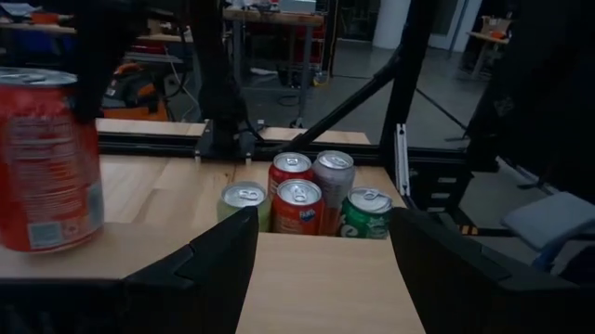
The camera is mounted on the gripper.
1. Check: the spot at pixel column 63, row 226 nearer than 3.4 inches to camera? Return a boolean.
False
2. depth of the spot at pixel column 454, row 122
Use inches. Roughly is fine.
130
3. Could you estimate how far the spot at pixel column 305, row 316 is from the camera? Use inches. Roughly is fine.
8
4. Measure how much further back the spot at pixel column 327, row 31 is relative to the spot at pixel column 492, row 275. Use inches. Roughly is fine.
147
5. How far into the scene is the spot at pixel column 290, row 31, counting from the camera? Use inches. Roughly is fine.
122
6. How far is the spot at pixel column 53, row 117 from where the picture was taken? Use inches. Roughly is fine.
7
